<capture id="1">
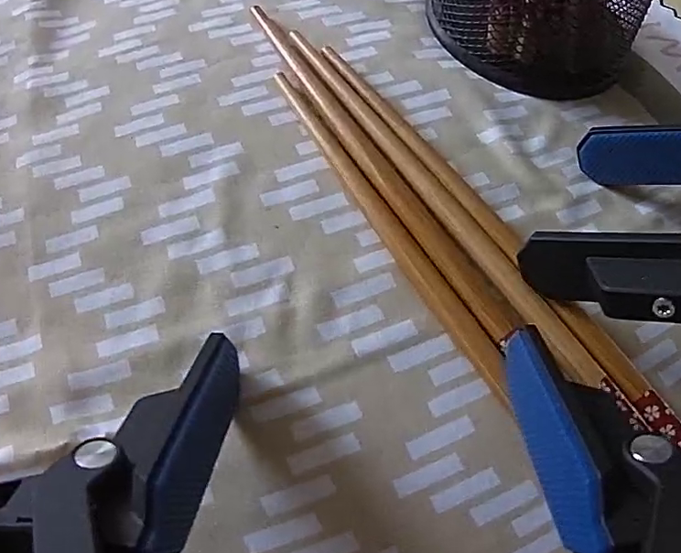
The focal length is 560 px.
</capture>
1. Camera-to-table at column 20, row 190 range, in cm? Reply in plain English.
As far as I can tell, the table at column 20, row 190 is 15.0 centimetres from the camera.
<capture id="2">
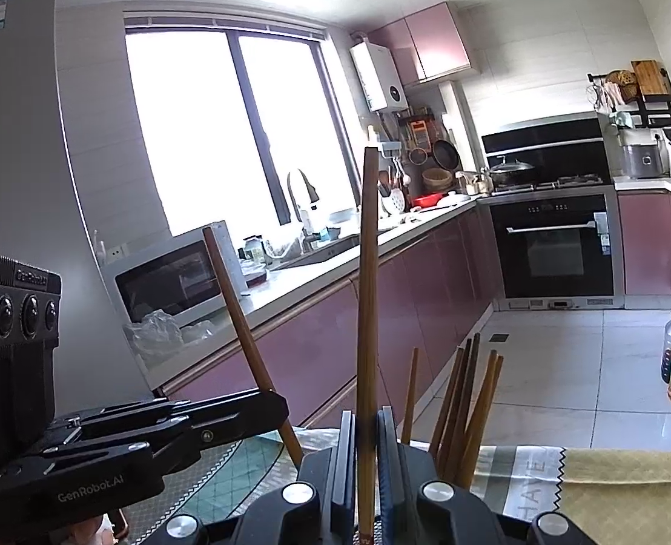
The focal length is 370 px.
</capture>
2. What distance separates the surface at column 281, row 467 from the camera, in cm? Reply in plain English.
The surface at column 281, row 467 sits 41.9 centimetres from the camera.
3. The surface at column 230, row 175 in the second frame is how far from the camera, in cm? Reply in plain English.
From the lens, the surface at column 230, row 175 in the second frame is about 173.8 centimetres away.
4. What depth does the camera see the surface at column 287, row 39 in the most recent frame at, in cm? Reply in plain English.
As far as I can tell, the surface at column 287, row 39 in the most recent frame is 207.5 centimetres from the camera.
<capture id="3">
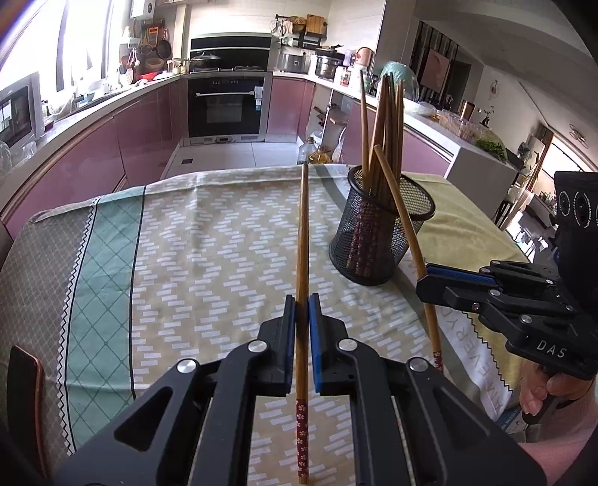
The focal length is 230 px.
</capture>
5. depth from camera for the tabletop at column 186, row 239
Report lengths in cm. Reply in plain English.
The tabletop at column 186, row 239 has a depth from the camera of 23.6 centimetres.
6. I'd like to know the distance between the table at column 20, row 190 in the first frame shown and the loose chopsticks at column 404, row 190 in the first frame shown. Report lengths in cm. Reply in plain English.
Going straight from the table at column 20, row 190 in the first frame shown to the loose chopsticks at column 404, row 190 in the first frame shown covers 11.4 centimetres.
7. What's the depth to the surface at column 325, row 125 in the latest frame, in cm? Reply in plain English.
The camera's distance to the surface at column 325, row 125 in the latest frame comes out to 163.5 centimetres.
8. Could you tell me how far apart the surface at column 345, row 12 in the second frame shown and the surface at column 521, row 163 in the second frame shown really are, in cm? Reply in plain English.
Measured in 3D, the distance from the surface at column 345, row 12 in the second frame shown to the surface at column 521, row 163 in the second frame shown is 156.5 centimetres.
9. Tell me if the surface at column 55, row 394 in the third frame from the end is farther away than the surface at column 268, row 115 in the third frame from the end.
No
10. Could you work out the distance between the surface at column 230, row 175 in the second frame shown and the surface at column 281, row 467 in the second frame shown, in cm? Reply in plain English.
The surface at column 230, row 175 in the second frame shown and the surface at column 281, row 467 in the second frame shown sit about 156.9 centimetres from each other.
